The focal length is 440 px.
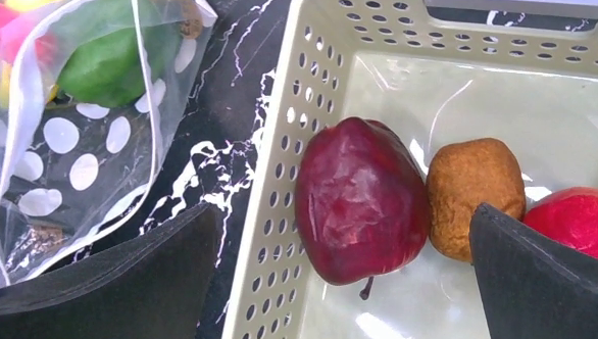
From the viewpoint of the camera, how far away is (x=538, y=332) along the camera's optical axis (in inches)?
3.60

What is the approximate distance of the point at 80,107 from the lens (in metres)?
0.379

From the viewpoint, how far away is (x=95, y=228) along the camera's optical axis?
0.965ft

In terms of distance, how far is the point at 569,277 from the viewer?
8.0 cm

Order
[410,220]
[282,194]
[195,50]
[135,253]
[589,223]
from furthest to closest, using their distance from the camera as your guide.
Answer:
1. [195,50]
2. [282,194]
3. [410,220]
4. [589,223]
5. [135,253]

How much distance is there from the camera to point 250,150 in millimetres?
322

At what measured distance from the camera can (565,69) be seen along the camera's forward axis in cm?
23.6

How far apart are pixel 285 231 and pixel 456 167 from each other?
100 mm

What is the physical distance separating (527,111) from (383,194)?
111mm

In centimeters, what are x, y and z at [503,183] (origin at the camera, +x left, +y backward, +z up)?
(-10.4, -21.6, -0.7)

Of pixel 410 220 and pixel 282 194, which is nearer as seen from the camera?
pixel 410 220

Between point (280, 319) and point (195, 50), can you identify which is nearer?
point (280, 319)

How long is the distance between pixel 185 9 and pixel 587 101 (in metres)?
0.263

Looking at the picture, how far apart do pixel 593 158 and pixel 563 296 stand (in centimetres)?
19.3

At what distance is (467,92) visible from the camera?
0.262 m

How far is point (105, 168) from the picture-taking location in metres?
0.369

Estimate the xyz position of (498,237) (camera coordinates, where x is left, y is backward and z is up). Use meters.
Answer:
(-0.054, -0.115, -0.018)

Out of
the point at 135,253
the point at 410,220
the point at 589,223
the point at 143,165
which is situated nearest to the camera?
the point at 135,253

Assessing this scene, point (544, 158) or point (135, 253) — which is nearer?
point (135, 253)

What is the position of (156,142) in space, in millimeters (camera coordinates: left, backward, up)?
(84, -275, 16)

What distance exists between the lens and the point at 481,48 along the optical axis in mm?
238

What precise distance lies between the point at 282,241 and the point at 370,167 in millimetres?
71

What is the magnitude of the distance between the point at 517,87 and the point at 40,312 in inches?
10.12
